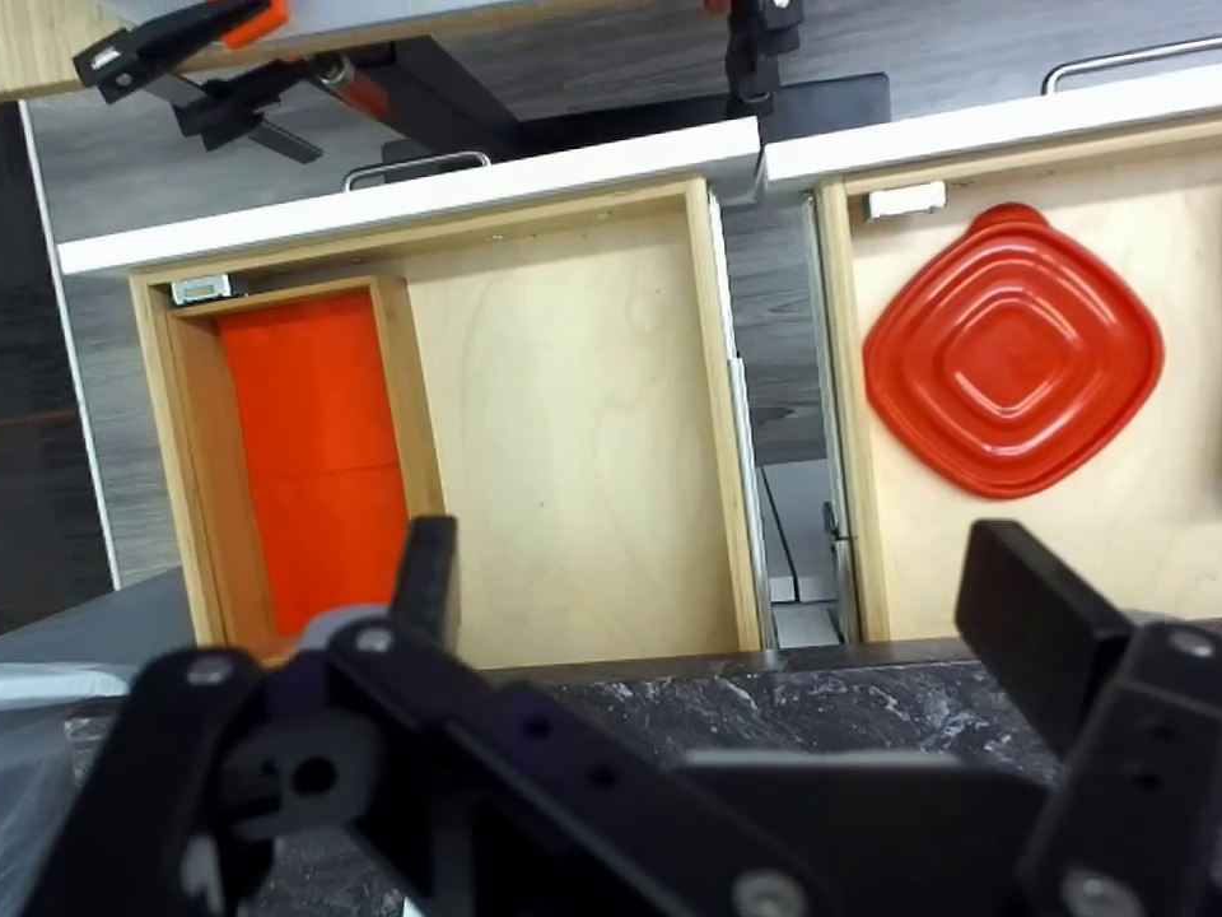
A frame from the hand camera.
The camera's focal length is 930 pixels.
> Of the two sideways gaps around the wooden divider at (x=409, y=394), is the gap to the left border the smaller one?
Yes
> Suppose a robot drags the wooden divider at (x=409, y=394) a little to the right. Relative to the image, is that toward the centre or away from the centre?
Toward the centre
> Which way should a virtual pan shift the view, left or right, so that the red plastic lid at (x=1011, y=355) drifts toward the centre?
Right
